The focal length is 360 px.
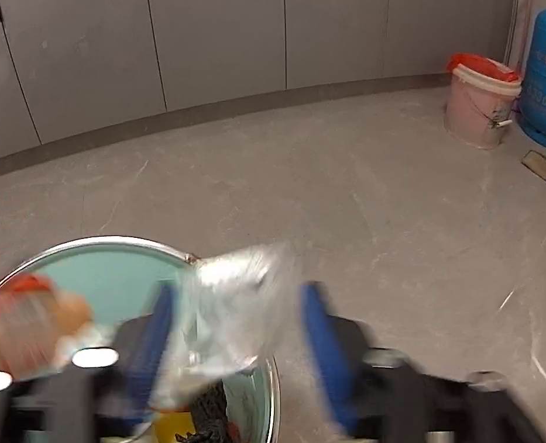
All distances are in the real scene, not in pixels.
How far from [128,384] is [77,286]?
21.2 centimetres

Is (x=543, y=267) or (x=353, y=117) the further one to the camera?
(x=353, y=117)

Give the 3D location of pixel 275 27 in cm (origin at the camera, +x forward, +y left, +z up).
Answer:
(101.3, -2.0, 60.2)

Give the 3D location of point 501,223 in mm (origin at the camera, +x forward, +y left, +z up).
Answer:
(833, -619, -14)

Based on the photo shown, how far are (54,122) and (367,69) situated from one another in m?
1.107

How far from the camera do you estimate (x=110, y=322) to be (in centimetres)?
29.8

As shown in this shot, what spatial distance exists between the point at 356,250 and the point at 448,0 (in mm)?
1141

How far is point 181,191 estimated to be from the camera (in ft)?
3.011

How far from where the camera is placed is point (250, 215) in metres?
0.859

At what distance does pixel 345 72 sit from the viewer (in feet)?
3.977

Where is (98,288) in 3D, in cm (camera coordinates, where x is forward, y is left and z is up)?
(26.0, 13.7, -5.5)

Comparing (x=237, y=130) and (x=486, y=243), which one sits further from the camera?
(x=237, y=130)

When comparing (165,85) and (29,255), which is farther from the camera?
(165,85)

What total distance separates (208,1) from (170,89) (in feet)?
0.984

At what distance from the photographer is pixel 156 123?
1091mm

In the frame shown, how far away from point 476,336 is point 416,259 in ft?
0.733

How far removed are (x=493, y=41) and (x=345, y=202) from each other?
1305mm

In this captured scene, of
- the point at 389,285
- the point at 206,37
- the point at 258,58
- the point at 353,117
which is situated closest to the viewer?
the point at 389,285

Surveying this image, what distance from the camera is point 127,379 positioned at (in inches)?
2.85

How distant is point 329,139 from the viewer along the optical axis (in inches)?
43.18

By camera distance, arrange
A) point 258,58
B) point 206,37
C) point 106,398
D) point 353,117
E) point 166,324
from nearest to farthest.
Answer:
point 106,398 → point 166,324 → point 206,37 → point 258,58 → point 353,117

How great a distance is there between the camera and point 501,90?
90.6cm

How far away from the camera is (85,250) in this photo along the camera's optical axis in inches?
8.98
